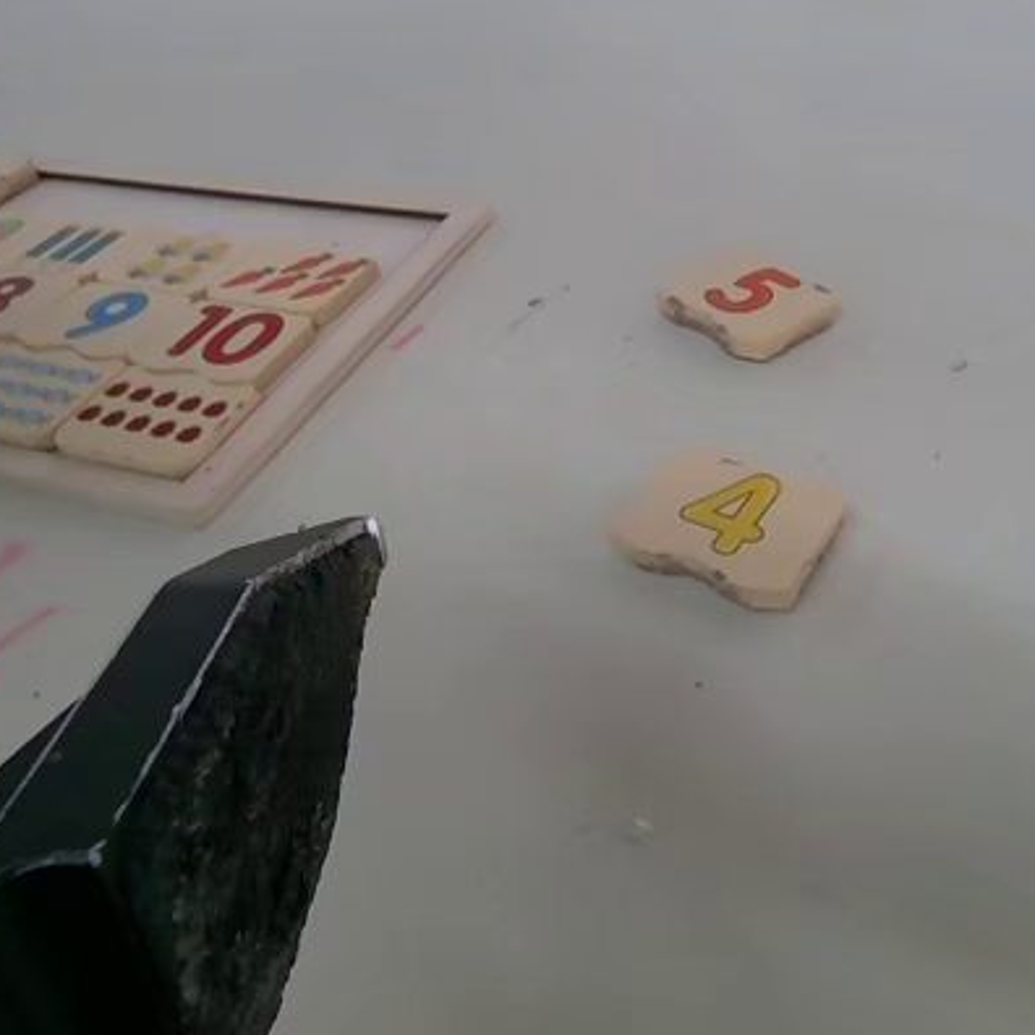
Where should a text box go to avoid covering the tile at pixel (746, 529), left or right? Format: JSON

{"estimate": "left"}

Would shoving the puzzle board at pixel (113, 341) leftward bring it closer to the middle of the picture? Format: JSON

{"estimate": "no"}

